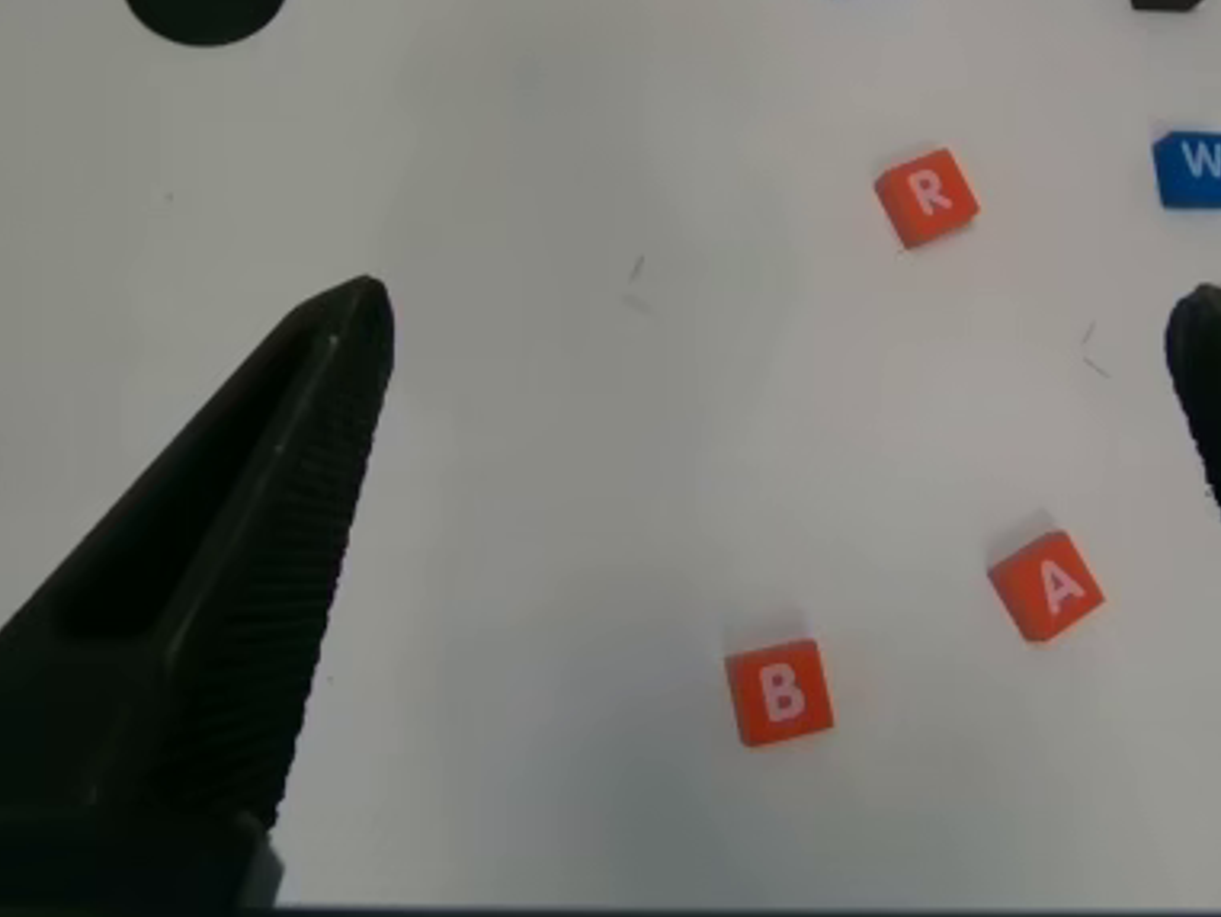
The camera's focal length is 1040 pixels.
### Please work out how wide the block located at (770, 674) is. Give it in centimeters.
3.0

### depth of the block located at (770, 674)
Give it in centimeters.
34.5

